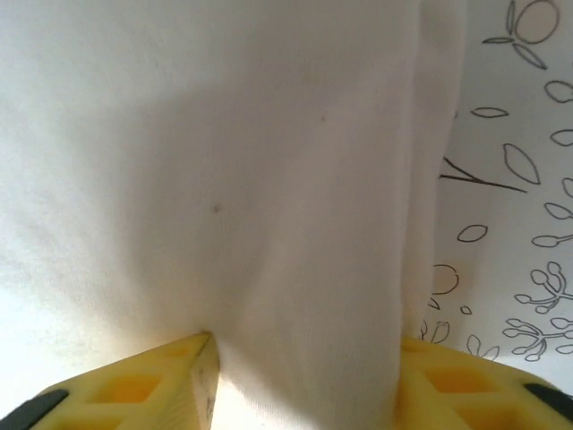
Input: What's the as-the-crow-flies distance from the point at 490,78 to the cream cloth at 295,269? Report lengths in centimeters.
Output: About 5.3 cm.
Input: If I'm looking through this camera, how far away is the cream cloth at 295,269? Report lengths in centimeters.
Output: 7.8 cm, roughly.
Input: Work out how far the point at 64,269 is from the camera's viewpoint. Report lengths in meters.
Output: 0.092 m from the camera.
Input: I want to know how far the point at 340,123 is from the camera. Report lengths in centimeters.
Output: Roughly 6.7 cm from the viewpoint.
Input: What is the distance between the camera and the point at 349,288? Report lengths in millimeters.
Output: Close to 77 mm.
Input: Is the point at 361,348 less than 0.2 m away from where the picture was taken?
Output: Yep
